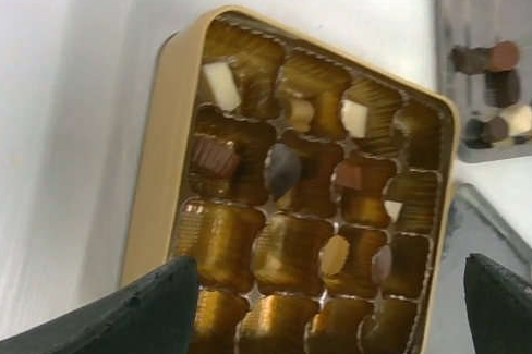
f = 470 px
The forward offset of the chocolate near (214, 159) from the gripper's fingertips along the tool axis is 8.9 cm.
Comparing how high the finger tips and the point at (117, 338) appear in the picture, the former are higher.
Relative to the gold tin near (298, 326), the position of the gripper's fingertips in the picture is higher.
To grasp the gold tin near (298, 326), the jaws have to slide left.
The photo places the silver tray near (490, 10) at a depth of 41.2 cm.
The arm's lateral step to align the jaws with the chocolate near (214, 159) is 5.9 cm to the left.
